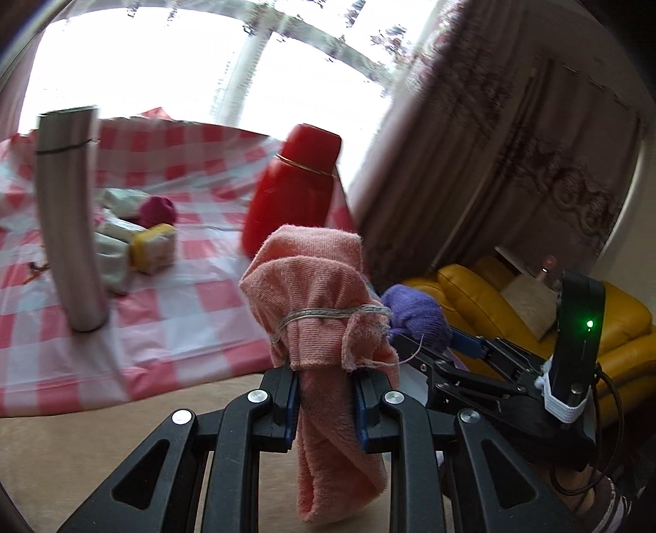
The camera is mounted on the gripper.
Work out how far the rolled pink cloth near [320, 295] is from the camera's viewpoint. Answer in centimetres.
9.6 centimetres
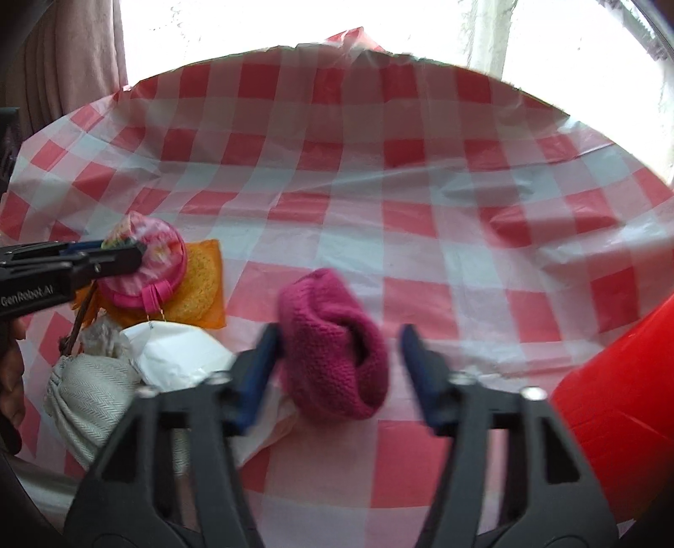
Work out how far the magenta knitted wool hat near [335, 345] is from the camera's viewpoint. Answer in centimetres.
8.4 centimetres
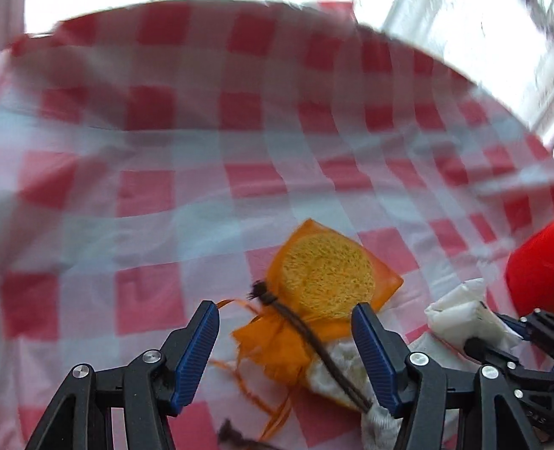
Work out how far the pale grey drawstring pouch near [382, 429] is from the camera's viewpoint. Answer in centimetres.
10.1 centimetres
